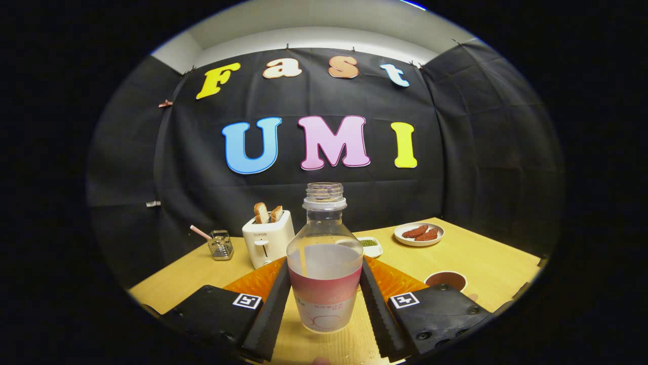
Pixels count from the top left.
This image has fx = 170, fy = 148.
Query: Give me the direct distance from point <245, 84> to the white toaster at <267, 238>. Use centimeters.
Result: 91.2
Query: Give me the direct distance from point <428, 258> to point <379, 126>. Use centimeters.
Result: 75.4
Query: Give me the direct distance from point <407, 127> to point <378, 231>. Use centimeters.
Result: 70.6
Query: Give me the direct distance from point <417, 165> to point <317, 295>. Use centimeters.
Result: 96.6
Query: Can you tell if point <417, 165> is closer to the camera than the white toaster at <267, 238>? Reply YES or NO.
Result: NO
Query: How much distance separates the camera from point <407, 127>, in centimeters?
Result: 85.0
